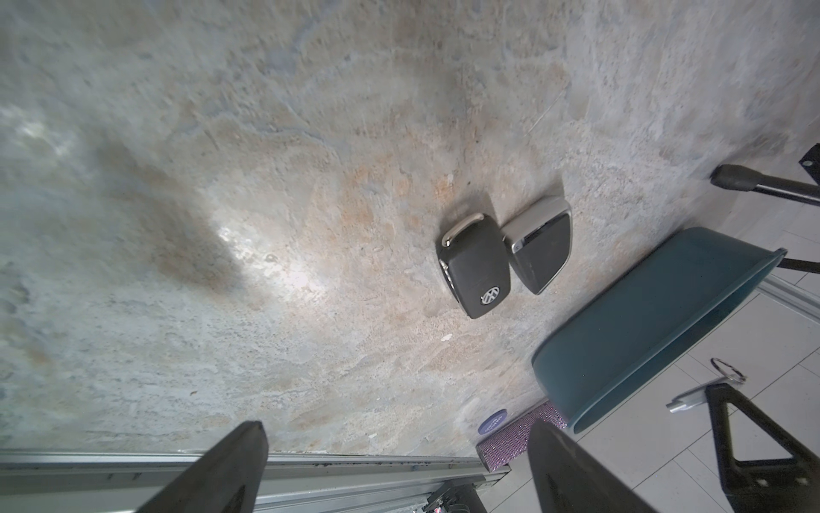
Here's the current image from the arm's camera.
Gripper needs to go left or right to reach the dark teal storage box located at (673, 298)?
Easy: right.

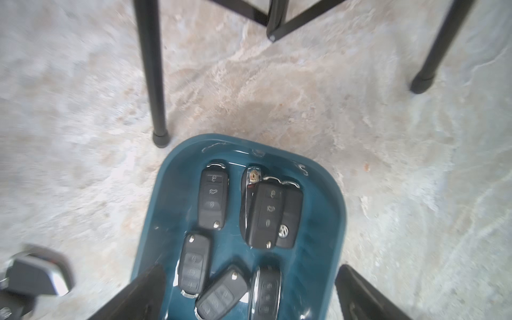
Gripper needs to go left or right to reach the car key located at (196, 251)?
Easy: left.

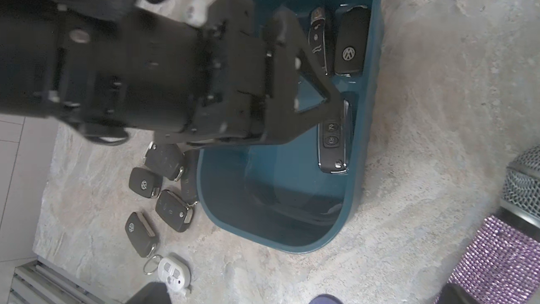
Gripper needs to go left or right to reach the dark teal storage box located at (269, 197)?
Easy: left.

